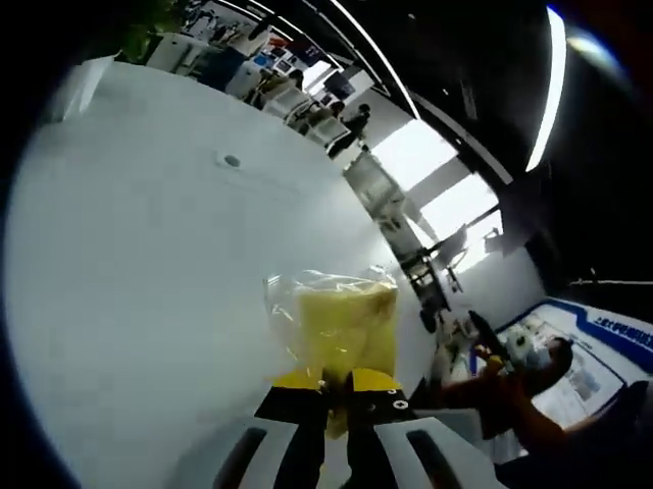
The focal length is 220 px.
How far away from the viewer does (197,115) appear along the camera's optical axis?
317mm

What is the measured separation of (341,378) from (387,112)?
4.592 metres

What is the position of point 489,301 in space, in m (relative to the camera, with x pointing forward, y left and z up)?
(2.416, -2.101, -0.532)

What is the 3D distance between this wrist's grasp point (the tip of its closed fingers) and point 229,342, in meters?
0.135

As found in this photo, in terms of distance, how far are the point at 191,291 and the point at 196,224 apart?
9.4cm

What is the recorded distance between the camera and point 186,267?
196 millimetres

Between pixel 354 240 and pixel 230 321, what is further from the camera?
pixel 354 240

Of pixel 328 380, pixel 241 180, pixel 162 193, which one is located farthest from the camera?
pixel 241 180

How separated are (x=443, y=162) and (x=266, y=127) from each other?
10.751 feet

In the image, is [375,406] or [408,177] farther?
[408,177]

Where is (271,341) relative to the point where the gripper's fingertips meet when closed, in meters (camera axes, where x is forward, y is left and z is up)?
(0.114, 0.075, -0.044)

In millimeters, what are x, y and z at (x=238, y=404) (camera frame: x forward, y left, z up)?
(161, 97, -139)

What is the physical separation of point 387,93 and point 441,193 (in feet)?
8.382

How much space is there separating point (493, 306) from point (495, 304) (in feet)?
0.135

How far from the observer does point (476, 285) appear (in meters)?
2.548

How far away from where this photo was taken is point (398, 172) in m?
3.304

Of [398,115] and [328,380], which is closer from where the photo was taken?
[328,380]

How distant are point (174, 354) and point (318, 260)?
30.1 centimetres

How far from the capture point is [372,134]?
3564 mm

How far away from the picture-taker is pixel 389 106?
3.398 meters

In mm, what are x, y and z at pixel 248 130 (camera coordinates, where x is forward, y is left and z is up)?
(454, 232, 345)

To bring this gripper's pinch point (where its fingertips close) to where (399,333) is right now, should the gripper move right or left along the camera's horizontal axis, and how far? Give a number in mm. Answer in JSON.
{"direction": "right", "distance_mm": 158}

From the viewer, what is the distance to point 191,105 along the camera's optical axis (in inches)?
12.30

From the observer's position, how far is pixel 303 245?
0.394 meters

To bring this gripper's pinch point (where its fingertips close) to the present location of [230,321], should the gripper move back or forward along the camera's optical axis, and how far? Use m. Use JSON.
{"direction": "forward", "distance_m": 0.085}

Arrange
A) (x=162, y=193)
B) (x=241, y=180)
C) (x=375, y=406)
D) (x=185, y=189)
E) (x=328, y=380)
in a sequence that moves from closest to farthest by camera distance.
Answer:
1. (x=375, y=406)
2. (x=328, y=380)
3. (x=162, y=193)
4. (x=185, y=189)
5. (x=241, y=180)

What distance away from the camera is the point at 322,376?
9.7 centimetres
